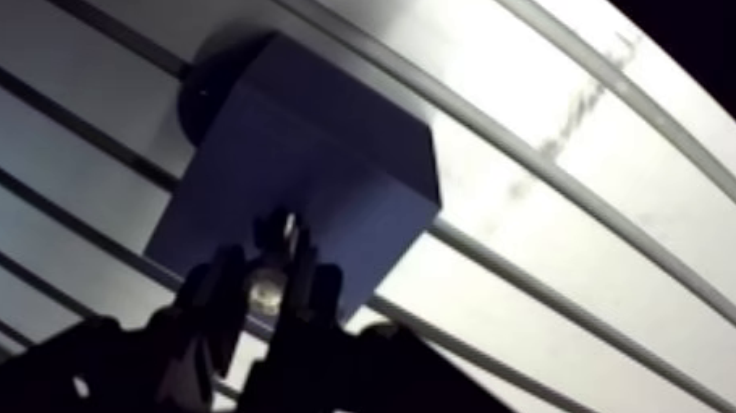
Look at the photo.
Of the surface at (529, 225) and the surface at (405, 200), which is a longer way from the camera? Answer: surface at (529, 225)
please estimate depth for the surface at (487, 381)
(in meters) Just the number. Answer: 0.319
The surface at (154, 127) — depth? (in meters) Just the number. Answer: 0.260
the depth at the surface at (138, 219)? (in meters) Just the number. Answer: 0.281
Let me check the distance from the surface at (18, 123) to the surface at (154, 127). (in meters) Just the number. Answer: 0.073
